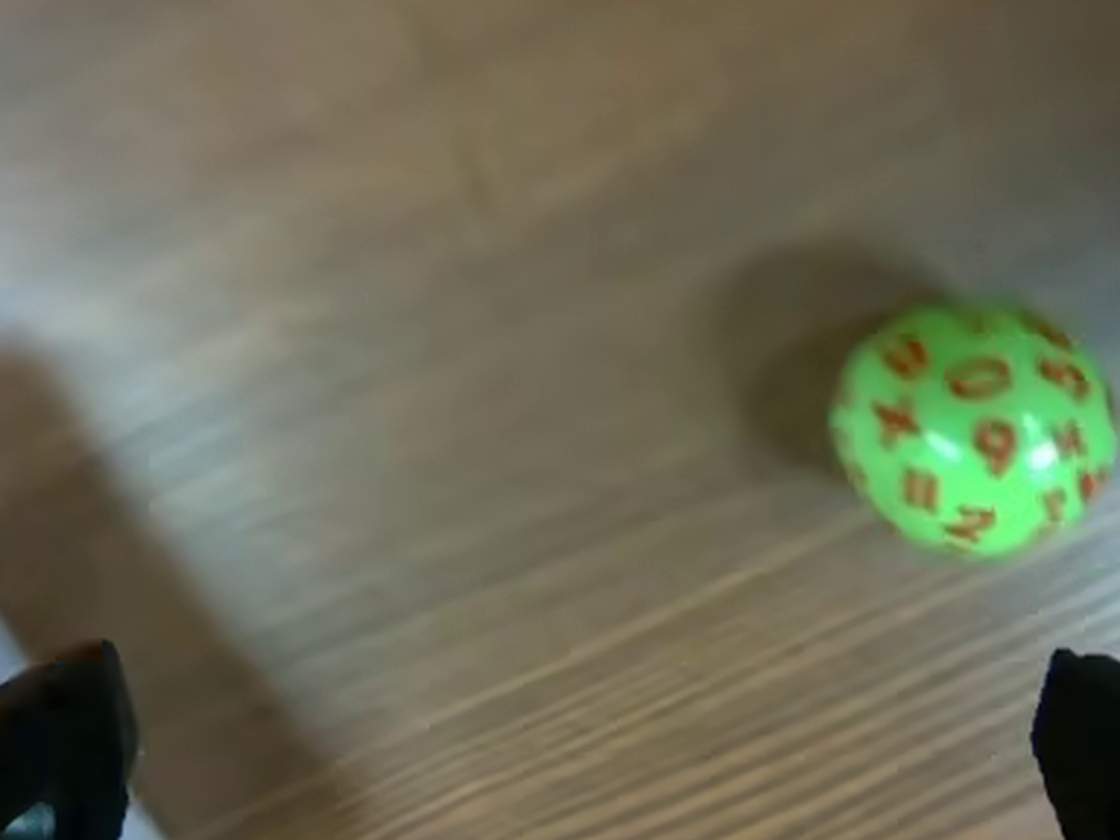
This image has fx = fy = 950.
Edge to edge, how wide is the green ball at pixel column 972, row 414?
66 millimetres wide.
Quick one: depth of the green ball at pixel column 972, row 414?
Somewhere near 216 millimetres.
